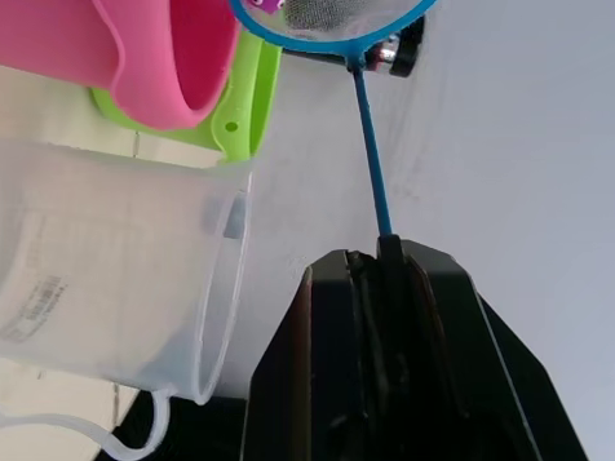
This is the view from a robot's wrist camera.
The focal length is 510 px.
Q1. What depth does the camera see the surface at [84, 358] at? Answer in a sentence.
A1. In camera coordinates, the surface at [84, 358] has a depth of 18.4 centimetres.

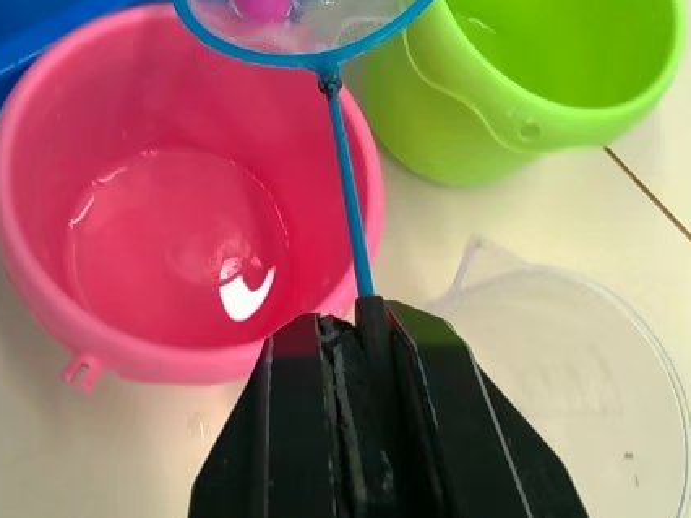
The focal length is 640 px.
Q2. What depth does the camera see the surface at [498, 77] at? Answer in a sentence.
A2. In camera coordinates, the surface at [498, 77] has a depth of 21.5 centimetres.

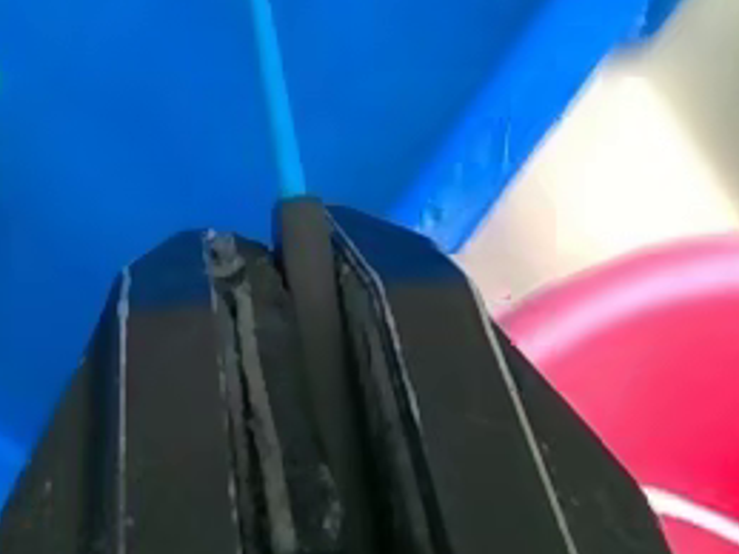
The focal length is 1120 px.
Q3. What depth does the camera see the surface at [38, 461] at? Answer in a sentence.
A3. In camera coordinates, the surface at [38, 461] has a depth of 6.4 centimetres.

